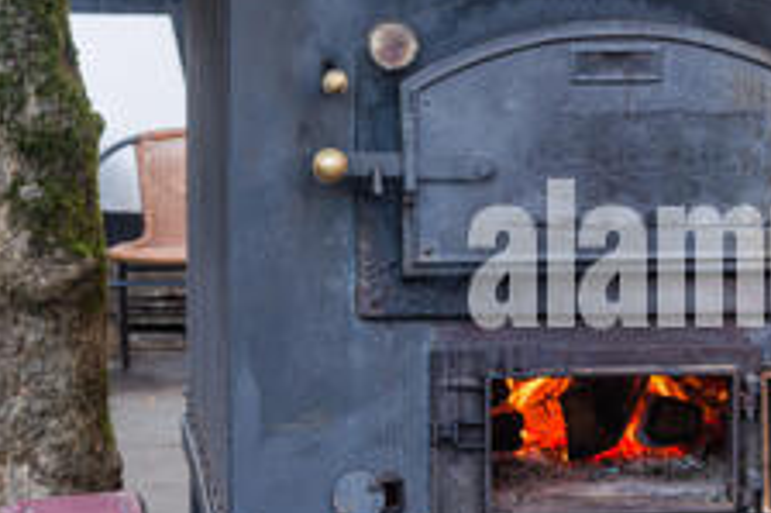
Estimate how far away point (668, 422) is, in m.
4.18
